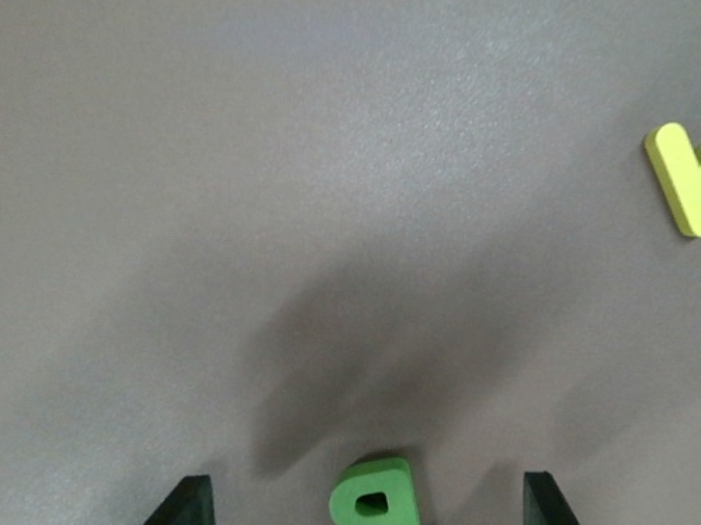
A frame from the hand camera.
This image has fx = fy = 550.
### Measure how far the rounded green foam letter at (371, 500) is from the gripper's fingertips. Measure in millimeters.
6

